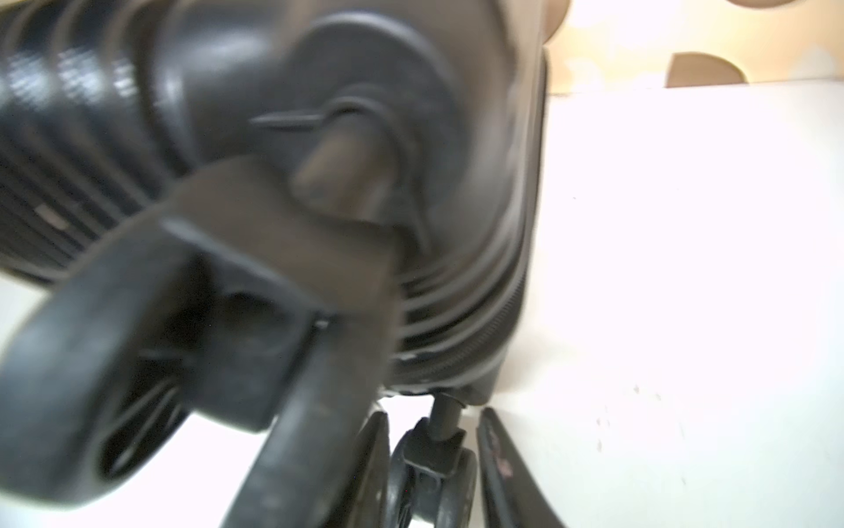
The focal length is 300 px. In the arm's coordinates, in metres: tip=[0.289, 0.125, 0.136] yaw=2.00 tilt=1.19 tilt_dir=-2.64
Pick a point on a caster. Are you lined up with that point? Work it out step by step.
Caster: at (429, 460)
Going straight down, the gripper lands at: (452, 468)
Gap right in the image ≈ -0.011 m
Gap up in the image ≈ 0.003 m
Image right, in the arm's axes = (cos(yaw), sin(yaw)) = (cos(2.00), sin(2.00)) = (-0.416, 0.909)
Image up, in the arm's axes = (-sin(yaw), cos(yaw)) = (-0.909, -0.416)
Move = gap right · image right + gap up · image up = -0.011 · (-0.416, 0.909) + 0.003 · (-0.909, -0.416) = (0.002, -0.011) m
Target = tip + move = (0.289, 0.125) + (0.002, -0.011) = (0.291, 0.114) m
Length of the move = √(0.002² + (-0.011)²) = 0.011 m
Lined up (within 0.02 m)? 0.011 < 0.02, so yes
